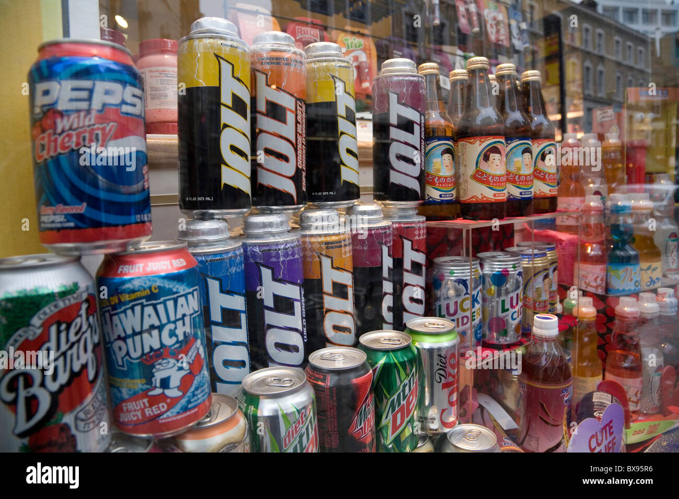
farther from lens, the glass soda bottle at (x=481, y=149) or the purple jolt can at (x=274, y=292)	the glass soda bottle
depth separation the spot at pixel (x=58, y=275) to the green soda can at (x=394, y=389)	0.135 metres
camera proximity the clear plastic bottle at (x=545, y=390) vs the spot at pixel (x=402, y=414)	the spot at pixel (x=402, y=414)
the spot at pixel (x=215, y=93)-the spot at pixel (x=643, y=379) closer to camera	the spot at pixel (x=215, y=93)
